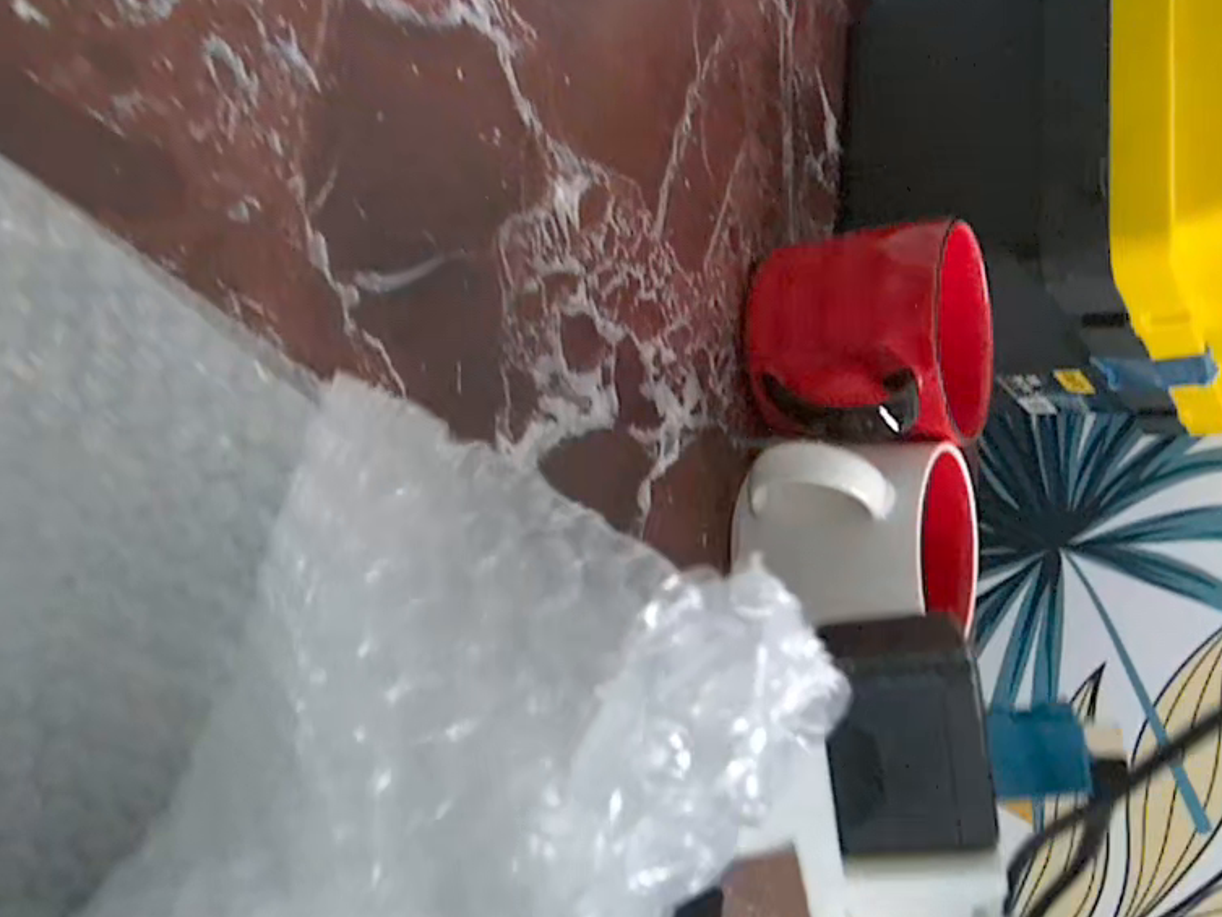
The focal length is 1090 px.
1. Is the horizontal gap from the white mug at 851,515 to the right edge bigger than half the image width?
no
2. To turn away from the red mug at 873,331, should the wrist camera pan left or right?
left
3. After spinning the image half a turn, is the white mug at 851,515 on the right-hand side?
no
